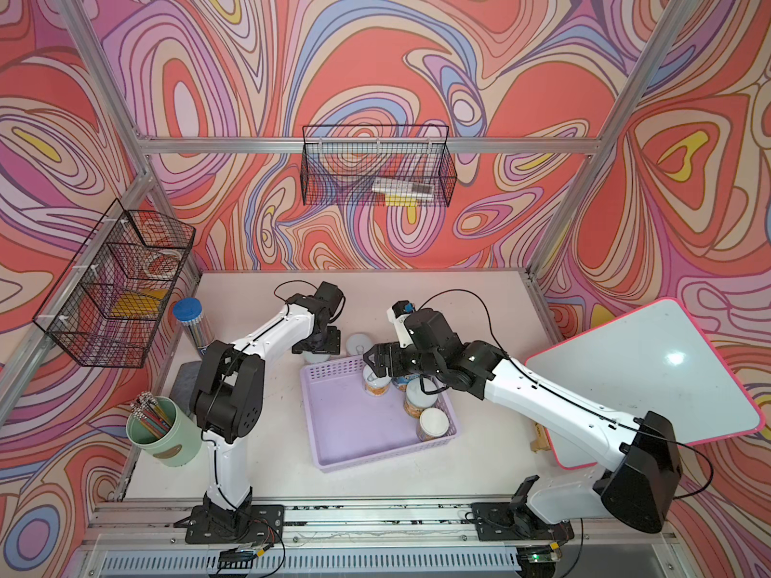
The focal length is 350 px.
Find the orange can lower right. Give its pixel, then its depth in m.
(432, 422), 0.812 m
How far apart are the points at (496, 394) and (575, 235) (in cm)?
76.6
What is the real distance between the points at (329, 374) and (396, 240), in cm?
50.5
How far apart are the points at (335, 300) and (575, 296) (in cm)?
74.3
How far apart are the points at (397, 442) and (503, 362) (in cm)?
42.7
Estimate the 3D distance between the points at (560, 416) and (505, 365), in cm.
9.7
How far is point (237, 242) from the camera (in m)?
1.170
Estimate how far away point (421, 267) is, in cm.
125.9
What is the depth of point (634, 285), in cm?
82.7
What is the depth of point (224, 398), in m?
0.527
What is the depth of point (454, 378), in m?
0.554
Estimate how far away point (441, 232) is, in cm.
115.4
